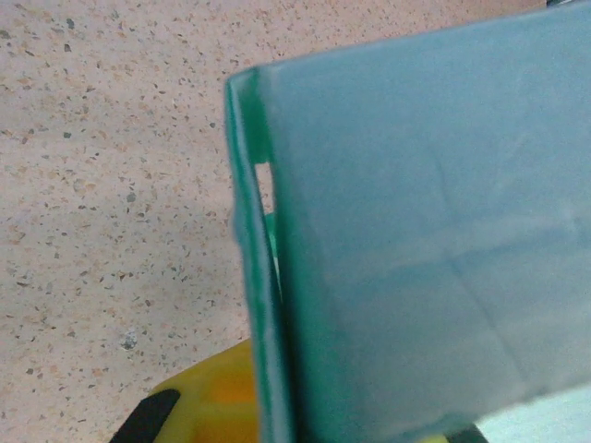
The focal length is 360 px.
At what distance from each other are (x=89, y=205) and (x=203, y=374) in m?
0.133

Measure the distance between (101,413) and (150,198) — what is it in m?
0.106

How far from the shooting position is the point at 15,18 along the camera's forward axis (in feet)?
0.501

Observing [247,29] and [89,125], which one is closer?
[89,125]

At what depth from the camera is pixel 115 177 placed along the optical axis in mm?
176

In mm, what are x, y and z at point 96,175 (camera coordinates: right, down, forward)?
(-95, -22, 171)

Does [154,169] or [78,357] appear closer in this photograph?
[78,357]

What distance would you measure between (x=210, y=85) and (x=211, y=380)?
0.597ft

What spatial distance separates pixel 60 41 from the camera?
16.3cm

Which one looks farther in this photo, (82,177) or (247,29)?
(247,29)

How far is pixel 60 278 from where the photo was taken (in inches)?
6.32

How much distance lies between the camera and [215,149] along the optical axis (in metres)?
0.210

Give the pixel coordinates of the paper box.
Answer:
(434,240)

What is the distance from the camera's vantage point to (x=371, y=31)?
303 millimetres

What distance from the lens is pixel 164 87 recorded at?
0.192 metres

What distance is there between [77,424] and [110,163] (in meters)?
0.122

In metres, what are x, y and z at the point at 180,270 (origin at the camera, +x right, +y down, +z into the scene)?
(-0.063, 0.027, 0.195)

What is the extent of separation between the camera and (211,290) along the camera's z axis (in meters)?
0.206
